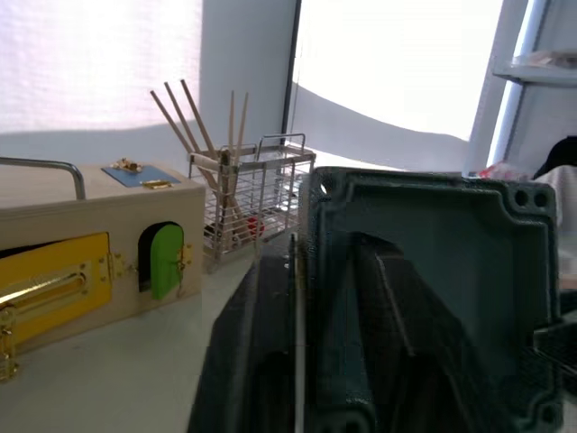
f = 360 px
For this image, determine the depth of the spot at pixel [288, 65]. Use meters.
1.055

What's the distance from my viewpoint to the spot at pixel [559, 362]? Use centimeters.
10.9

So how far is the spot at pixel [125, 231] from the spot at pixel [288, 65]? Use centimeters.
85.8

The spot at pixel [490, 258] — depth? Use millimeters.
114

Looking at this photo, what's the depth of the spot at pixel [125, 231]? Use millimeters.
351

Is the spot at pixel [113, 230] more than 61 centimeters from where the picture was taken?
nope

